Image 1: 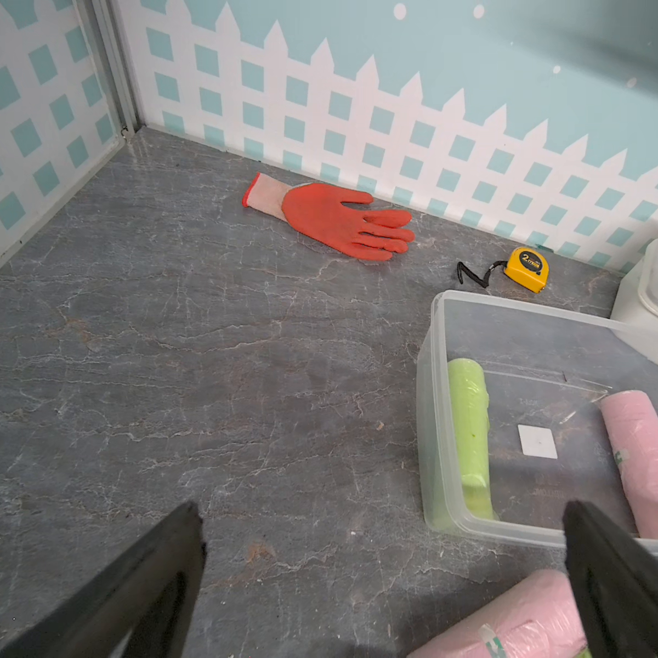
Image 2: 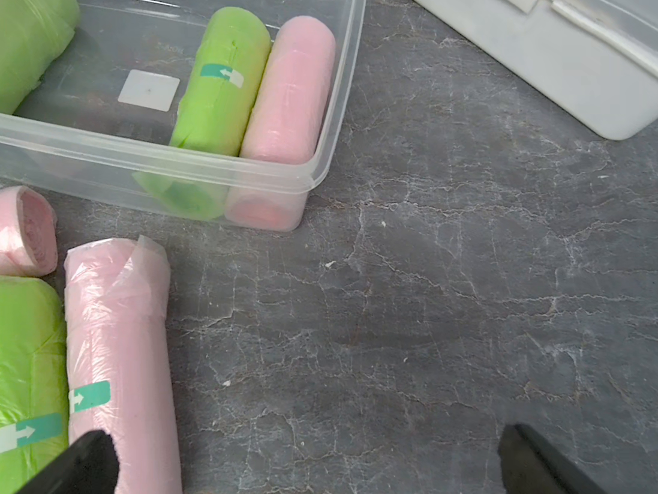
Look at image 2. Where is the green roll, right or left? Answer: Left.
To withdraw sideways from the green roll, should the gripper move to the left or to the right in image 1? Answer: Left.
